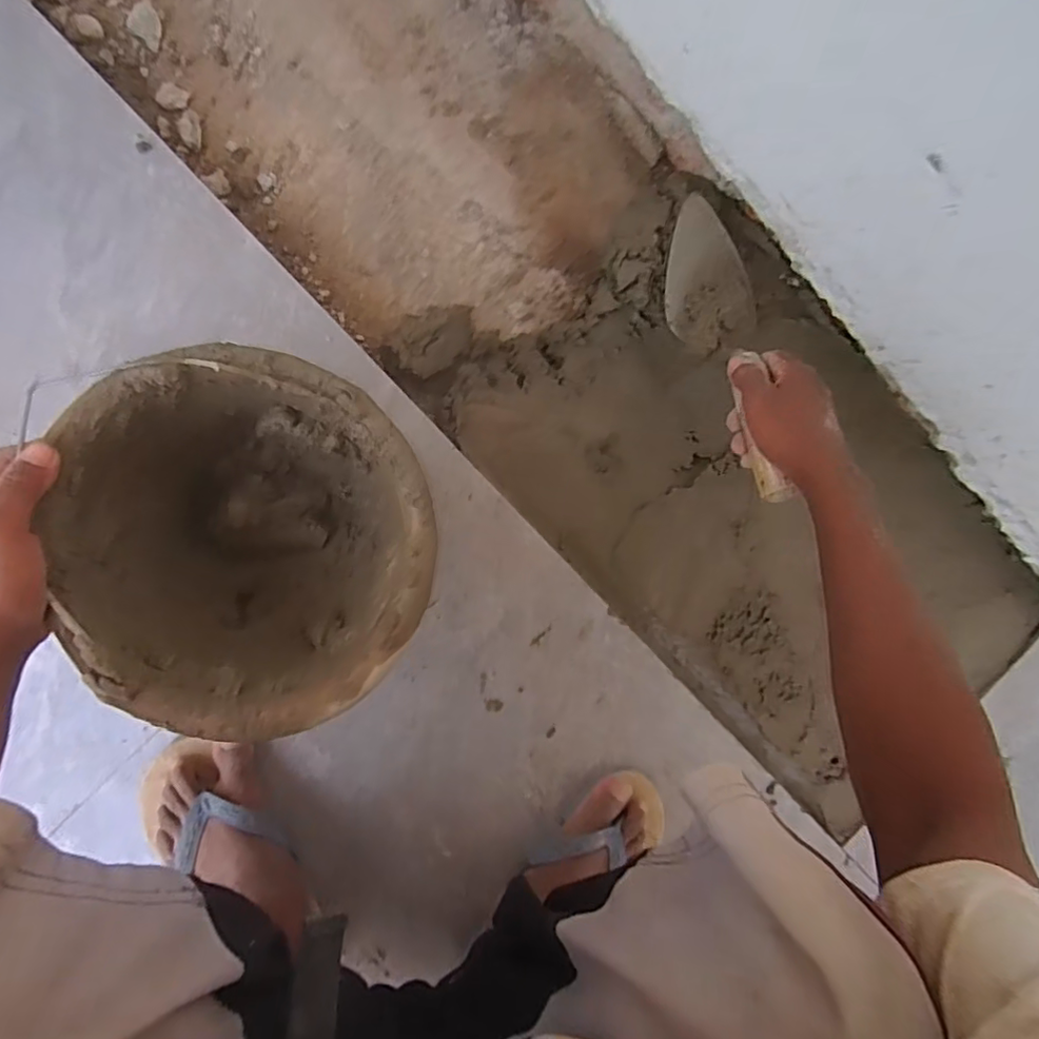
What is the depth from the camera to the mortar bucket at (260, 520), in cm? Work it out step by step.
Edge pixels: (32, 523), (436, 523)
Physical span across the view: about 31.1 cm
Span in the image = 436 - 32 = 404 px
Focal length: about 610 px
Distance from the camera = focal length * physical span / span in the image = 610 * 31.1 / 404 = 47.0 cm
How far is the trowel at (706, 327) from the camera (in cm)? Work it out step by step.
Edge pixels: (698, 193), (761, 497)
Physical span across the view: about 27.4 cm
Span in the image = sqrt((761 - 698)^2 + (497 - 193)^2) = 310 px
Distance from the camera = focal length * physical span / span in the image = 610 * 27.4 / 310 = 53.9 cm
